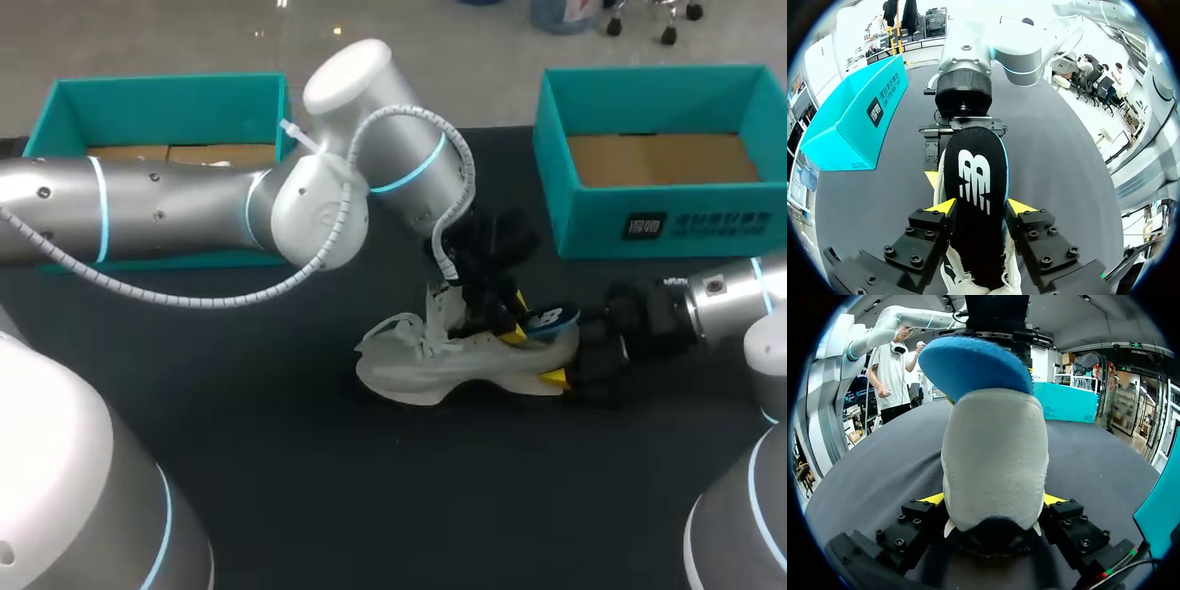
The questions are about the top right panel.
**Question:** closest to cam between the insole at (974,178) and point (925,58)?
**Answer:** insole at (974,178)

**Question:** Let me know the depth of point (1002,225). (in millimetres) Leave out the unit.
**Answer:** 104

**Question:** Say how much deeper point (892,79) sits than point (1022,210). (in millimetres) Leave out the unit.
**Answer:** 184

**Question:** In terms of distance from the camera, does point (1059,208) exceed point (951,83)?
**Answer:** yes

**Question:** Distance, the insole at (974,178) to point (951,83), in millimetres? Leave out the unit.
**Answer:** 96

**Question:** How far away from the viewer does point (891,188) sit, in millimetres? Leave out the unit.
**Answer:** 198

